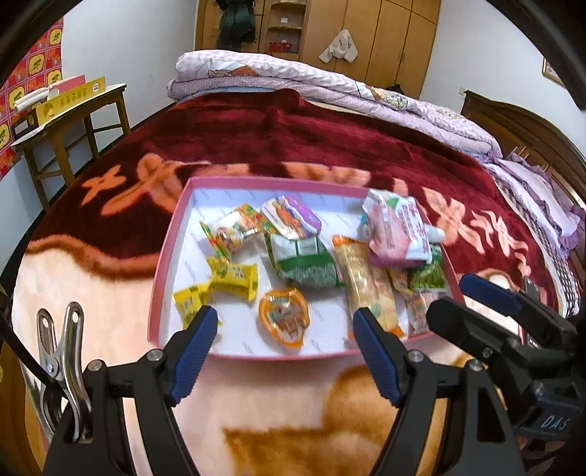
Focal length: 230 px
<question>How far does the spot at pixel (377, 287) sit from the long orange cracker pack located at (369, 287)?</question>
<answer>0.008 m</answer>
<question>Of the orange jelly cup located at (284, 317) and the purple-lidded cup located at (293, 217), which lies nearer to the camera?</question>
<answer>The orange jelly cup</answer>
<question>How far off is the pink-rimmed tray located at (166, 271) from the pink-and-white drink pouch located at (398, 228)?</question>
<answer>0.200 m</answer>
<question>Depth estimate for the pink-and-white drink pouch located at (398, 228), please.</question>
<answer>0.187 m</answer>
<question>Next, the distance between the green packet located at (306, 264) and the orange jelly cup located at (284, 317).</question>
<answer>0.044 m</answer>
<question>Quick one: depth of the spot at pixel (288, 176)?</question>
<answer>0.273 m</answer>
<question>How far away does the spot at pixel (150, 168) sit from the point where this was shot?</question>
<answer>0.266 m</answer>
